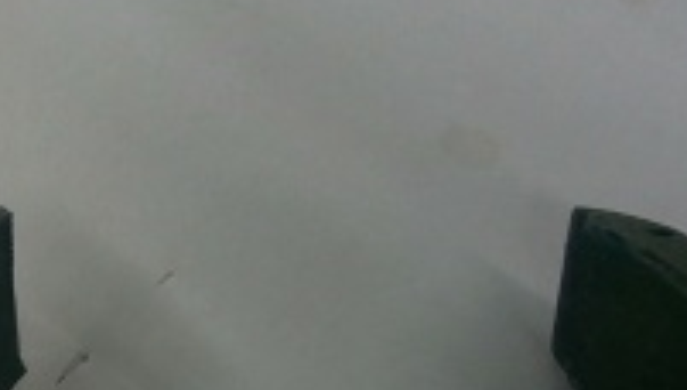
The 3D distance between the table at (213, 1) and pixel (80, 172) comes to 3.9 cm.
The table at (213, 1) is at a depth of 13.1 cm.
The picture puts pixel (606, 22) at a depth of 13.5 cm.
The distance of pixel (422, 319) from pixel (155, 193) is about 4.5 cm.
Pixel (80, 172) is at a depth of 11.7 cm.
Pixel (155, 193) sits 11.6 cm from the camera.
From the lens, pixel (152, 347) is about 10.7 cm away.
